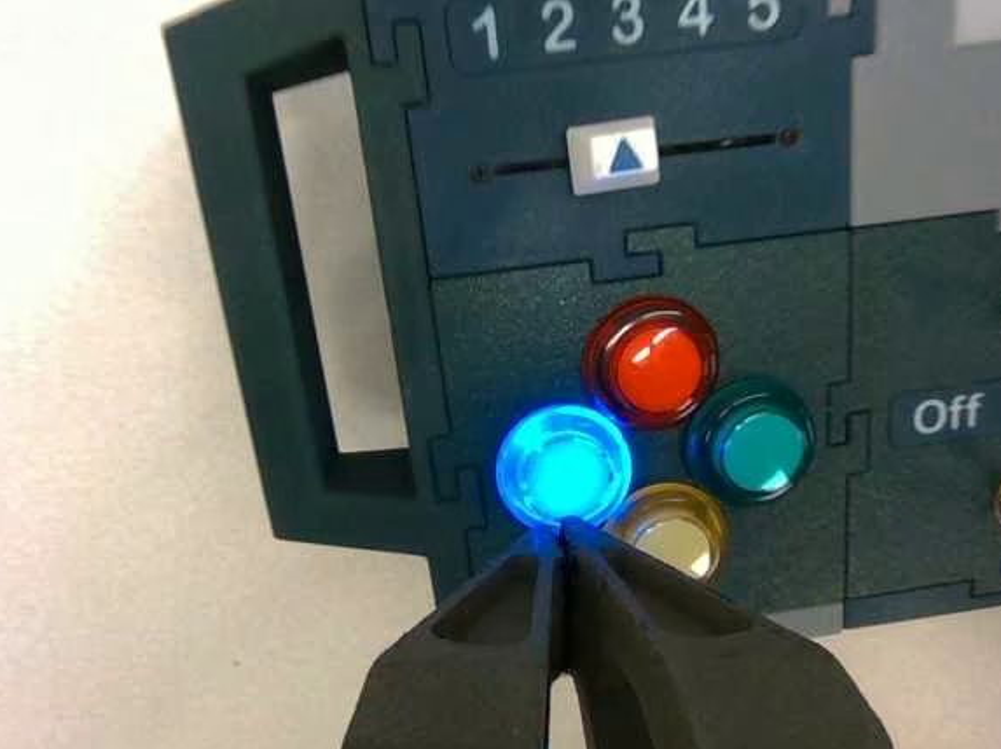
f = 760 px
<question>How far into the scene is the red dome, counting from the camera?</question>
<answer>Roughly 0.171 m.</answer>
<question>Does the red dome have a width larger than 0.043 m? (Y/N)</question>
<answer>N.</answer>
